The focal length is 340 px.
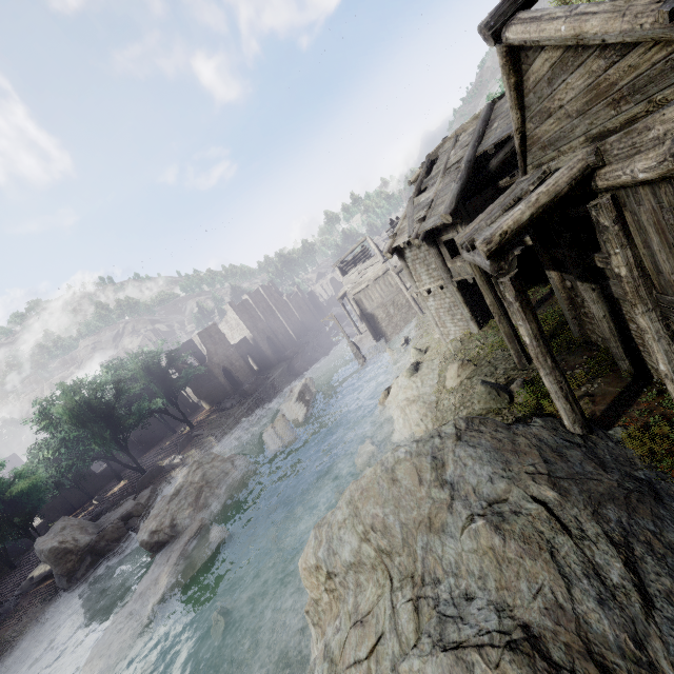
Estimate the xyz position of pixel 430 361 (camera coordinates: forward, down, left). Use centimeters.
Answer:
(1905, 140, -527)

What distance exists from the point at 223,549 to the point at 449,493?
1606cm

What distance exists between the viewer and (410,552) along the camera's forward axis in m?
6.27

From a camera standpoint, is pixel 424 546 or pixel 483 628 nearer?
pixel 483 628

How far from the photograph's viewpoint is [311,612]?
27.7 ft

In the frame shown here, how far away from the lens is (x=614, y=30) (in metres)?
3.92

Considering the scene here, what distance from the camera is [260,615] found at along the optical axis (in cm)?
1237

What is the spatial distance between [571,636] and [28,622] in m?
29.6

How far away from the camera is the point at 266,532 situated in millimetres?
16828

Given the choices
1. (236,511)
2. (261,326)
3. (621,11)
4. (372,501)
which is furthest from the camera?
(261,326)

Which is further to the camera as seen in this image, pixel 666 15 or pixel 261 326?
pixel 261 326

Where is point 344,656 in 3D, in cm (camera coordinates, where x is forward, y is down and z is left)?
(574, 544, -13)

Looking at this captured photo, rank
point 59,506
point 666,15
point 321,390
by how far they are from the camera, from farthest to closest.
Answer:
point 59,506, point 321,390, point 666,15

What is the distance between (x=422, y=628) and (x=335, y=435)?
676 inches

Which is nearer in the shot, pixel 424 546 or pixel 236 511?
pixel 424 546

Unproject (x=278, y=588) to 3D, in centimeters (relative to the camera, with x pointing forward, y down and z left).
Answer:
(1302, 970, 226)

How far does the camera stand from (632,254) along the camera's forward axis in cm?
609

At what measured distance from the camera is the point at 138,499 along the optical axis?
28.8m

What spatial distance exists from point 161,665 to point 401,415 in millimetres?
13791

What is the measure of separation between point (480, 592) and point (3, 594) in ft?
120

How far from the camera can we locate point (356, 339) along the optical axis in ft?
130

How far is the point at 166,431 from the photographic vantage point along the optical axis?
52031 mm

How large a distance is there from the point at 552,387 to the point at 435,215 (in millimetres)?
10342
